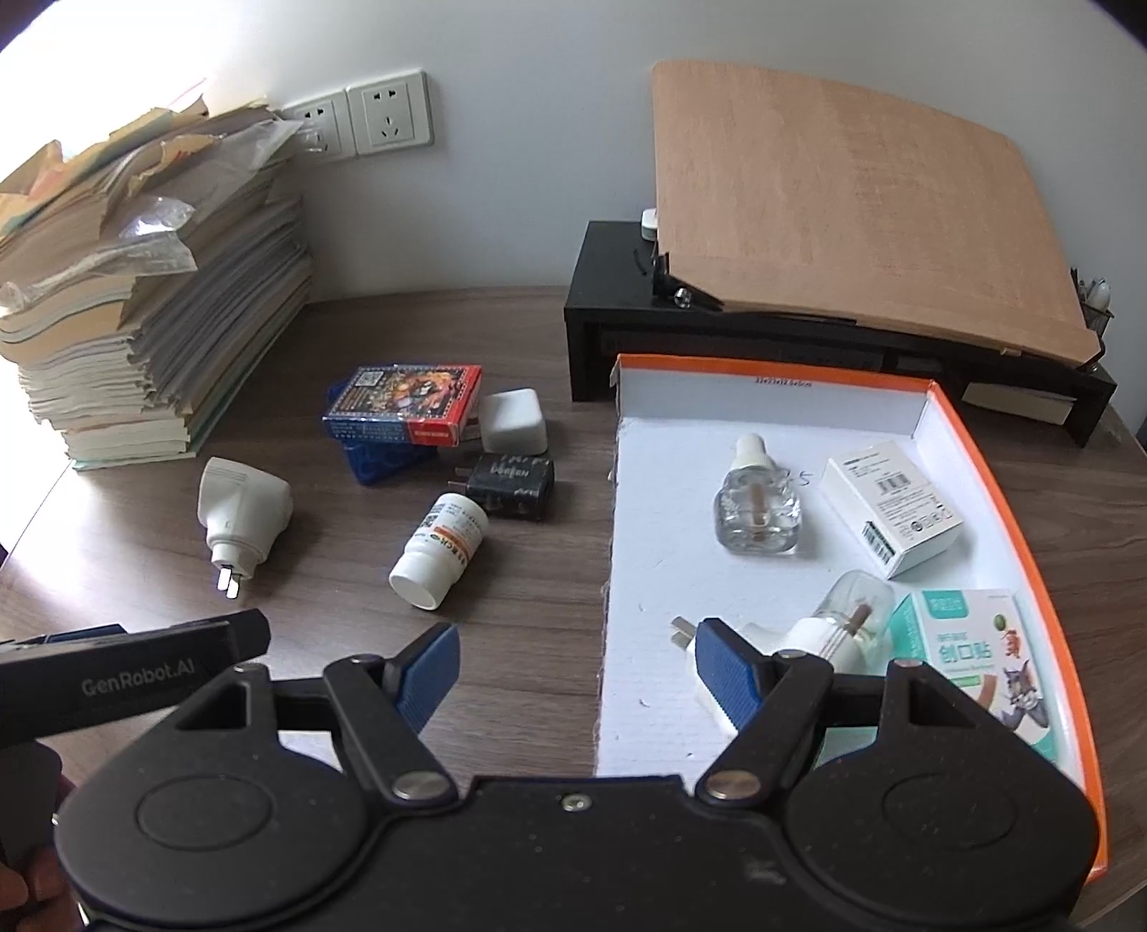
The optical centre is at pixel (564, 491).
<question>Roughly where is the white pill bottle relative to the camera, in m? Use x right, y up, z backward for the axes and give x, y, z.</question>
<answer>(-0.068, -0.024, -0.255)</answer>
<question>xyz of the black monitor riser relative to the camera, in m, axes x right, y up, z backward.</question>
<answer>(0.137, 0.107, -0.316)</answer>
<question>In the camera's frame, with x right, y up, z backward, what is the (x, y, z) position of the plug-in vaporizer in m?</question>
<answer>(0.093, -0.048, -0.195)</answer>
